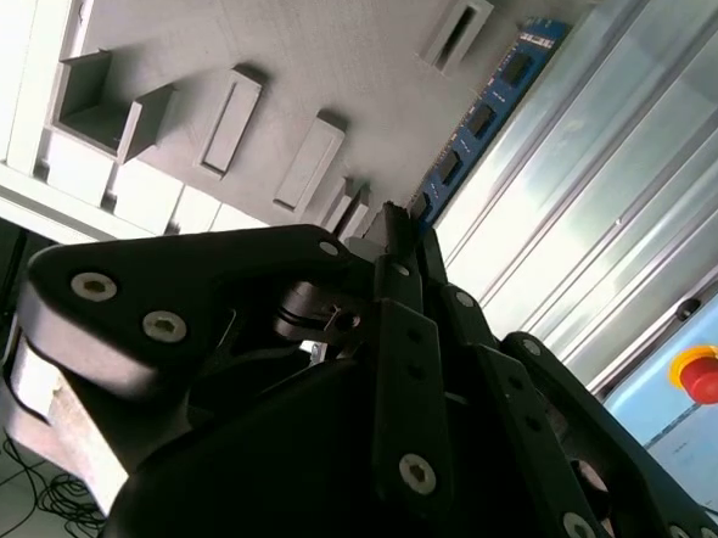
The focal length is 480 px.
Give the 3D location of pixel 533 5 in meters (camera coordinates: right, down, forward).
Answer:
(0.083, -0.126, 0.227)

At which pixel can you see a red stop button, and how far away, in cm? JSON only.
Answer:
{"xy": [710, 379], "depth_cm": 28.3}

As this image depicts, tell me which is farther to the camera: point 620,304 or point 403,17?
point 620,304

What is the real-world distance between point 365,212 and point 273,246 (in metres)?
0.157

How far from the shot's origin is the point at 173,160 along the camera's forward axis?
27.0cm

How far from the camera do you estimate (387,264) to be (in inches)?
4.96

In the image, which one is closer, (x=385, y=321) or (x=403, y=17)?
(x=385, y=321)

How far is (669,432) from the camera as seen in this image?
0.334 m

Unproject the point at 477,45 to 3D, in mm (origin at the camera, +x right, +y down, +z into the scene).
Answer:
(59, -110, 237)

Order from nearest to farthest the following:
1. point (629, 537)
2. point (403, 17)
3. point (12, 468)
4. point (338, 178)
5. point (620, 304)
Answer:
point (629, 537)
point (403, 17)
point (338, 178)
point (620, 304)
point (12, 468)

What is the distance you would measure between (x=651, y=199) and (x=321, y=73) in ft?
0.669

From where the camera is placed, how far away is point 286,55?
0.790 ft

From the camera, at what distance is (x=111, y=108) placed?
255 mm

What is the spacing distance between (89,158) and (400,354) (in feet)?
0.856

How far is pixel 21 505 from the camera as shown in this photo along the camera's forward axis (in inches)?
61.02

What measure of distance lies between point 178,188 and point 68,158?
0.063 metres

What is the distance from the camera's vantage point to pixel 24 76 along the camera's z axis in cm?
25.5

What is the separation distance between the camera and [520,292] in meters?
0.315
